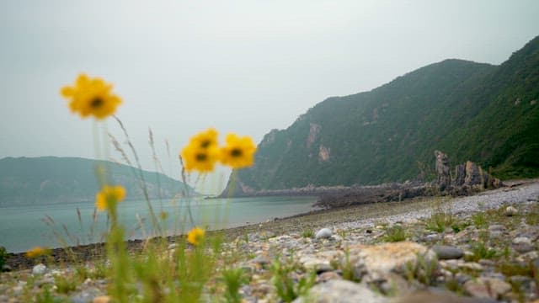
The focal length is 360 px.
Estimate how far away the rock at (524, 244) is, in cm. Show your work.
Opposite edges: (512, 244), (533, 244)
Physical size ≈ 29.4 cm
Apparent size = 533 − 512 = 21 px
Distance from the camera = focal length × physical size / apparent size = 360 × 29.4 / 21 = 504.0 cm
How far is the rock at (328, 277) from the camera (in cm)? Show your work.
Opposite edges: (317, 279), (340, 275)
Physical size ≈ 24.7 cm
Apparent size = √((340 − 317)² + (279 − 275)²) = 23 px
Distance from the camera = focal length × physical size / apparent size = 360 × 24.7 / 23 = 386.6 cm
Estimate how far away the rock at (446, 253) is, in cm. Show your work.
Opposite edges: (434, 252), (464, 252)
Physical size ≈ 36.7 cm
Apparent size = 464 − 434 = 30 px
Distance from the camera = focal length × physical size / apparent size = 360 × 36.7 / 30 = 440.4 cm
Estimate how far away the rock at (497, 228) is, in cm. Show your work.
Opposite edges: (488, 228), (505, 227)
Physical size ≈ 32.5 cm
Apparent size = √((505 − 488)² + (228 − 227)²) = 17 px
Distance from the camera = focal length × physical size / apparent size = 360 × 32.5 / 17 = 688.2 cm
